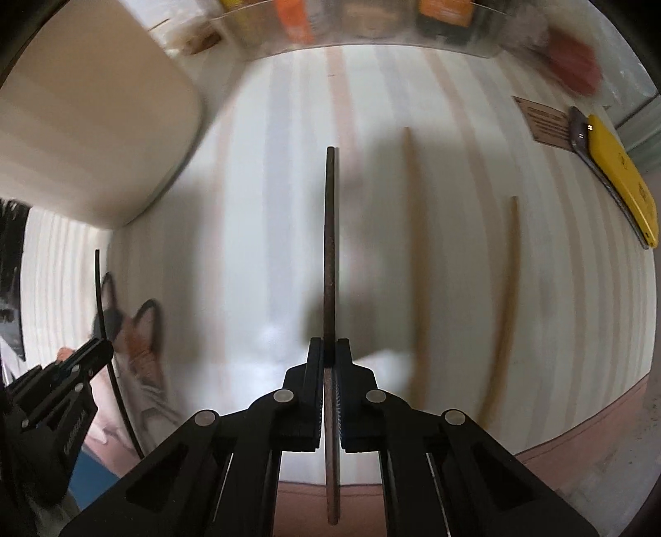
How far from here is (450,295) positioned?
13.4 cm

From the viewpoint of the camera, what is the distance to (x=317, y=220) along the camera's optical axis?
142mm

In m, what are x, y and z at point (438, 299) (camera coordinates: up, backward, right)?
(-0.012, -0.134, 0.060)

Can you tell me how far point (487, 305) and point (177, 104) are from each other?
0.795 feet

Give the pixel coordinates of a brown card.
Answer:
[545, 123]

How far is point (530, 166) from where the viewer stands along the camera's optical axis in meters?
0.129

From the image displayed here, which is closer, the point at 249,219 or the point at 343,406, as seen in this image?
the point at 343,406

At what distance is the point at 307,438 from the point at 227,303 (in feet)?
0.336

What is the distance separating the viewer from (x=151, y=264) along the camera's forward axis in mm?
154

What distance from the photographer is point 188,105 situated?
0.439 ft

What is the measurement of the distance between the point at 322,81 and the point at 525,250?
0.182 metres

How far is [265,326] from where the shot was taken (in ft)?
0.461

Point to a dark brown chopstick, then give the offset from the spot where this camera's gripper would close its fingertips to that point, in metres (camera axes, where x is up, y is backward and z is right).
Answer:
(330, 247), offset (0.053, -0.011, -0.001)

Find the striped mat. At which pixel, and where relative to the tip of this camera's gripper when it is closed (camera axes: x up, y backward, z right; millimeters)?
(256, 206), offset (80, -17, -46)

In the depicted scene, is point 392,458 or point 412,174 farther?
point 412,174

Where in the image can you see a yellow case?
(620,174)

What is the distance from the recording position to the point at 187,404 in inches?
5.80

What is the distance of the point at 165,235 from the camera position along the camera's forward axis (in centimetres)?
15.2

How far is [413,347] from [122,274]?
222 mm

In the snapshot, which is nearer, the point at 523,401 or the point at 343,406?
the point at 343,406

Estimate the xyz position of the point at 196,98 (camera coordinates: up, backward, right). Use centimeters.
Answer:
(13.9, -14.1, -10.5)
